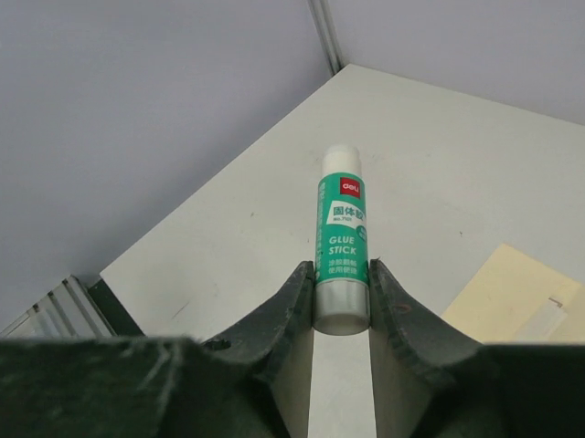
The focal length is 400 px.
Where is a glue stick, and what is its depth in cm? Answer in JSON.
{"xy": [341, 307], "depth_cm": 12.5}
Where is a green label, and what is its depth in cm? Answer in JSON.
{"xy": [341, 225], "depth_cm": 14.0}
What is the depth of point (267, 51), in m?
0.823
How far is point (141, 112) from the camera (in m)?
0.695
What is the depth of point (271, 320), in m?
0.088
